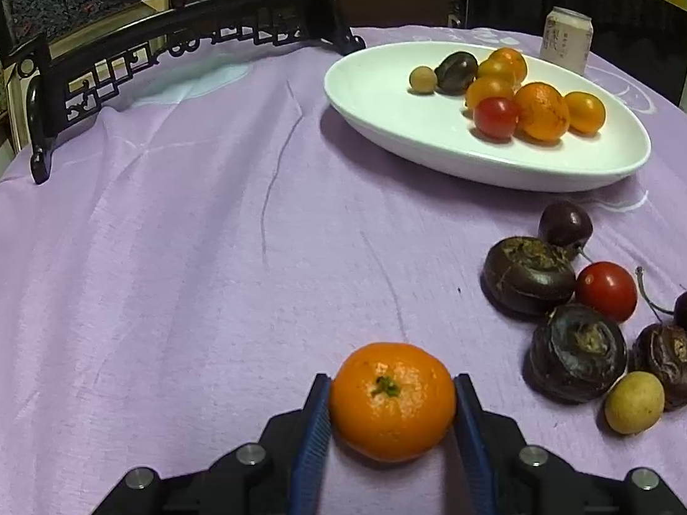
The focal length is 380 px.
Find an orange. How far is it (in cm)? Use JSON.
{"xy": [391, 397], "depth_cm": 10.2}
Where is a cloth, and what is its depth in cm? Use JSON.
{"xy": [212, 243], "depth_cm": 18.0}
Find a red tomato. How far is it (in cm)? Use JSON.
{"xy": [606, 287], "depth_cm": 14.4}
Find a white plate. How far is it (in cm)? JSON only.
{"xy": [613, 150], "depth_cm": 25.1}
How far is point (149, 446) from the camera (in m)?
0.11
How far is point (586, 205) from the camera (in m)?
0.22
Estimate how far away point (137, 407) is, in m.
0.12
